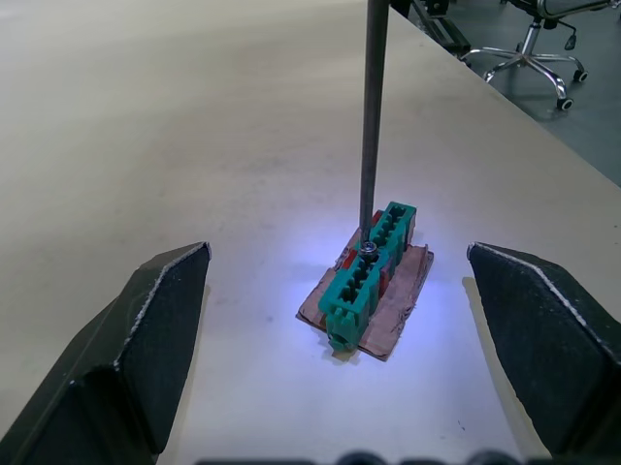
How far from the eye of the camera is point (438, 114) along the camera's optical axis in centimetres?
18.6

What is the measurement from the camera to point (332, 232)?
0.432 feet

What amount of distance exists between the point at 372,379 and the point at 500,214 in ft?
0.249

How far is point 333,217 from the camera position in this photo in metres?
0.136

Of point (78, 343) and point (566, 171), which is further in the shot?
point (566, 171)

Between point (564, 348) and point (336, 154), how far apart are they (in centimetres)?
11.7

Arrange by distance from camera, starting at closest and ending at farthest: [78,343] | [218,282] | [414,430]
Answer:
[78,343] < [414,430] < [218,282]

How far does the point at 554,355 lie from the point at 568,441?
0.014 m

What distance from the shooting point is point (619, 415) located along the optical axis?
0.190 feet

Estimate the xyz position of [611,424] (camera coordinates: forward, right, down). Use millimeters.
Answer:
(59, 47, 30)

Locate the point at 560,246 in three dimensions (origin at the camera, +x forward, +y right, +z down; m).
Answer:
(0.120, 0.080, 0.004)

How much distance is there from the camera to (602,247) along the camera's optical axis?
11.8 cm

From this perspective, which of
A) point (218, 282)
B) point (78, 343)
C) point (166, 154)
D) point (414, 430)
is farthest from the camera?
point (166, 154)

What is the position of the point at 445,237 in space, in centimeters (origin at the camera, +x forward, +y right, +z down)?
(12.7, 4.5, 0.2)

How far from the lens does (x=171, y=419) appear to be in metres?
0.073

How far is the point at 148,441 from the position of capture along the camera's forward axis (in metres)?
0.065

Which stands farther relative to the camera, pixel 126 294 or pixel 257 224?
pixel 257 224

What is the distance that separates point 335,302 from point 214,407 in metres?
0.039

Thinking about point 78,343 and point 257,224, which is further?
point 257,224

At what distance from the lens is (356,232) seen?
11.9 centimetres

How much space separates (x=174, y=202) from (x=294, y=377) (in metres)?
0.085

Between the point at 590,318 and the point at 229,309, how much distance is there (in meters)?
0.086

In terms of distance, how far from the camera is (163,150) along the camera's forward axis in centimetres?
17.5
